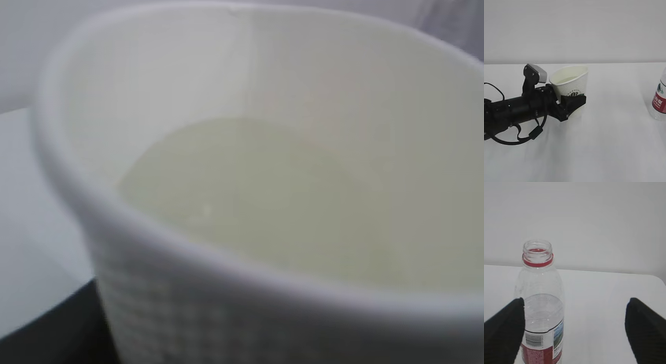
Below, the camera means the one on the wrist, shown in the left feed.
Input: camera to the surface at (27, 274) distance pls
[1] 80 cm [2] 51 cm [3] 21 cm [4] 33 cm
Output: 3
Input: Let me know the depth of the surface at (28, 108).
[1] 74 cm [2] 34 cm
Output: 2
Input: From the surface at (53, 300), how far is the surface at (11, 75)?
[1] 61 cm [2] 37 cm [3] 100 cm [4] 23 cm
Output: 4
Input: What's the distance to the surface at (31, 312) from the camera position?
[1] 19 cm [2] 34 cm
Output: 1
